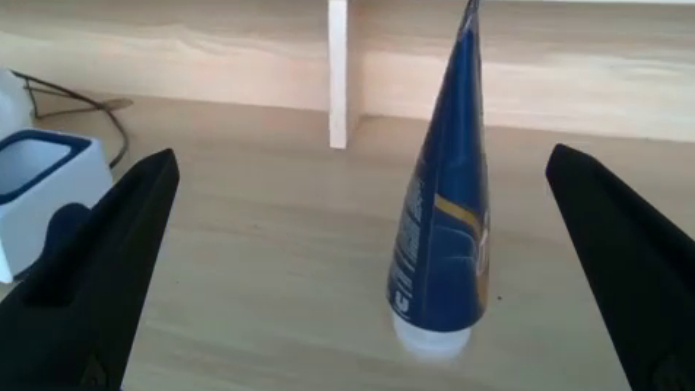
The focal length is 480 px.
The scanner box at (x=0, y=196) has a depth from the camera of 32.4 centimetres.
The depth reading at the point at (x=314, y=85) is 59.9 centimetres.
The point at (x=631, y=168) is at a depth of 47.6 centimetres.
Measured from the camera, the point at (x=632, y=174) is 46.6 centimetres away.
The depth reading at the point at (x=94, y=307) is 7.6 centimetres.
